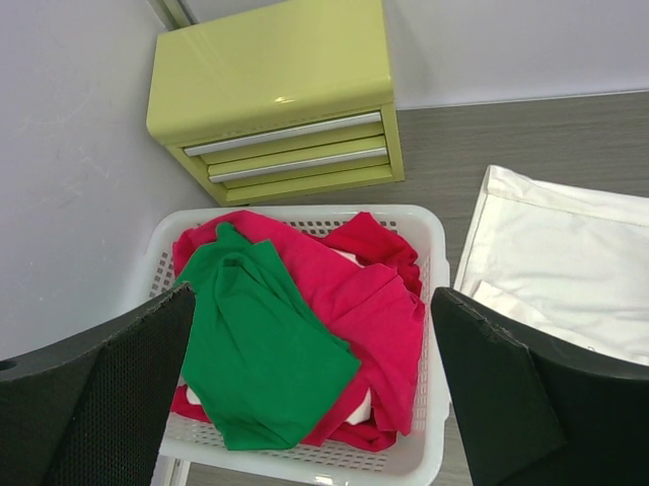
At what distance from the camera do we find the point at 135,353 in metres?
0.100

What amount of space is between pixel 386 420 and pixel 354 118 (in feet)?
1.027

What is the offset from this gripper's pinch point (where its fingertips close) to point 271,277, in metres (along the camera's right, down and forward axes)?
(-0.052, 0.015, 0.257)

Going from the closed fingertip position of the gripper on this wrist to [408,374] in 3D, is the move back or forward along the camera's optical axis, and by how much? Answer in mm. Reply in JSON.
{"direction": "forward", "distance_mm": 221}

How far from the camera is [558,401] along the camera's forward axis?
0.240 ft

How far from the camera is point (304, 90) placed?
405 millimetres

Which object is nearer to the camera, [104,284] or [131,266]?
[104,284]

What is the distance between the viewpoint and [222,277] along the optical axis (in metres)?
0.402

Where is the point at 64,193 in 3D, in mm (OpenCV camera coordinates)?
(-247, -49, 372)

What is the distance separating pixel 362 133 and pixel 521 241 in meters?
0.230

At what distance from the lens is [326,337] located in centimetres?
36.9

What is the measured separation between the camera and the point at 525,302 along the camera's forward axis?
44.1cm

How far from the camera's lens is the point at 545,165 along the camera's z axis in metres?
0.506

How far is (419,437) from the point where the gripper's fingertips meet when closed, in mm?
258

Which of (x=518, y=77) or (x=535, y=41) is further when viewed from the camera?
(x=518, y=77)

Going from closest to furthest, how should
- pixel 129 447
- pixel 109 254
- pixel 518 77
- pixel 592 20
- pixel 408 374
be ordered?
pixel 129 447 < pixel 408 374 < pixel 109 254 < pixel 592 20 < pixel 518 77

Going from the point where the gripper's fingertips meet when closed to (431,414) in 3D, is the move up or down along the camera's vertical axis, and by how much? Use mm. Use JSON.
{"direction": "down", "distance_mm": 122}

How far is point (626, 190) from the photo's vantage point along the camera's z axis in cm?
46.6

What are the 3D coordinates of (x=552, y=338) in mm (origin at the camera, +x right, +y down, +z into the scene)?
(54, 22, 95)

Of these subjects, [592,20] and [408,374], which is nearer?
[408,374]

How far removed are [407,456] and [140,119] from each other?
45.4 centimetres

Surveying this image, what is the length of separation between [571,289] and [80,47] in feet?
1.861

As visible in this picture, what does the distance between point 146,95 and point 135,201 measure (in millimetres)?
129

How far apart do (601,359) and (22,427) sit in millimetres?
105

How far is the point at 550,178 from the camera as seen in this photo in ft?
1.631

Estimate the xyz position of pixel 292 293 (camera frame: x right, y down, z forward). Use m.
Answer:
(-0.033, 0.049, 0.404)

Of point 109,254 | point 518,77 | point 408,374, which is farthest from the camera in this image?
point 518,77
